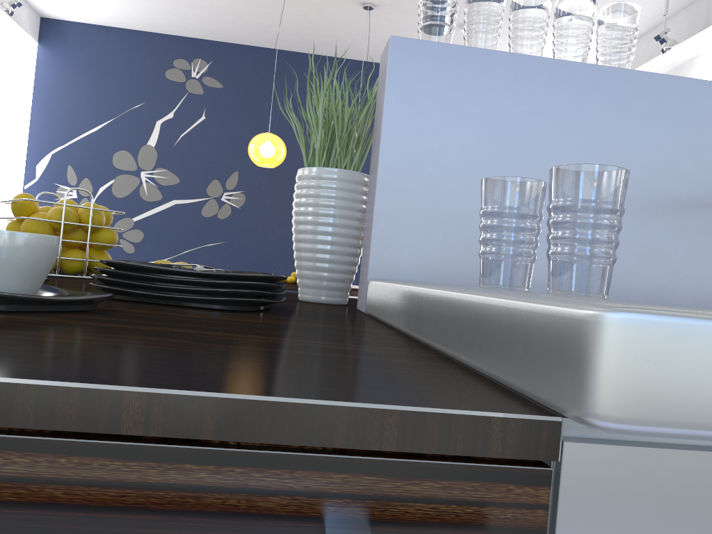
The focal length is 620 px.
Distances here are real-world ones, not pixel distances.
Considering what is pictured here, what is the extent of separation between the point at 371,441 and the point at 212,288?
1.54 ft

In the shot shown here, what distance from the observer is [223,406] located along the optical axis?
0.26 m

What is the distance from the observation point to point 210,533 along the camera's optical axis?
265 millimetres

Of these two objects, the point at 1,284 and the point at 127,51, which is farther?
the point at 127,51

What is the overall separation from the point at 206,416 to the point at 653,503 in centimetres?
21

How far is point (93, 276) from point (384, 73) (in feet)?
1.86

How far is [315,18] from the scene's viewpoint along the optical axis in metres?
6.32

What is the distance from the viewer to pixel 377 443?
272mm

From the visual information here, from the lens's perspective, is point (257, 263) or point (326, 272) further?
point (257, 263)

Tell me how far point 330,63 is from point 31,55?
3.52 meters

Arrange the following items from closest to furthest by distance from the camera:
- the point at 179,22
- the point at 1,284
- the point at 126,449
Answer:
the point at 126,449 < the point at 1,284 < the point at 179,22

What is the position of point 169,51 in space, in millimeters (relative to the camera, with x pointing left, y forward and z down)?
(2168, 7161, -2507)

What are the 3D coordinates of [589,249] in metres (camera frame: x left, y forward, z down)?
(-0.21, 0.55, -0.02)

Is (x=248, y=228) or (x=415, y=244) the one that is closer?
(x=415, y=244)

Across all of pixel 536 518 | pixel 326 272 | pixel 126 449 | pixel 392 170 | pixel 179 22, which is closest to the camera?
pixel 126 449

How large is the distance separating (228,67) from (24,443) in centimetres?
751

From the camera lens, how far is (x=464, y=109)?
100cm

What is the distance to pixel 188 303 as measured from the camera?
723 mm

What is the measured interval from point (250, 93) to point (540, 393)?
739 centimetres

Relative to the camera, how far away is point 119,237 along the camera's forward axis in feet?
23.2

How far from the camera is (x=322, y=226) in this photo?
3.64 feet

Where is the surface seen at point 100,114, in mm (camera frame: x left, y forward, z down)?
(2929, 7068, -1749)

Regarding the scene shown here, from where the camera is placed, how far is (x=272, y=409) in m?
0.27
